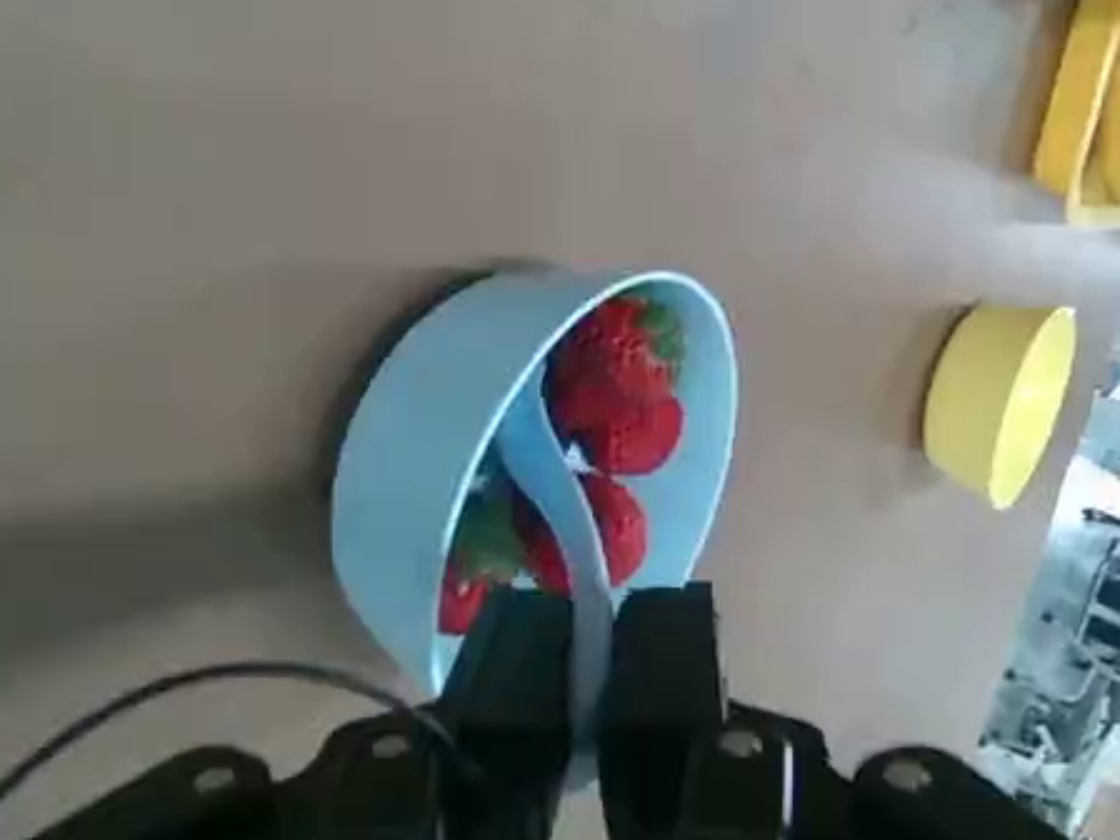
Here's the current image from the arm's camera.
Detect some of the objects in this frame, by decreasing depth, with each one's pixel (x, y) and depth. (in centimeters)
yellow cup: [998, 386], 49.2 cm
red strawberry: [641, 438], 25.3 cm
red strawberry: [588, 398], 24.3 cm
red strawberry: [633, 341], 24.3 cm
red strawberry: [483, 541], 22.0 cm
light blue bowl: [466, 378], 19.7 cm

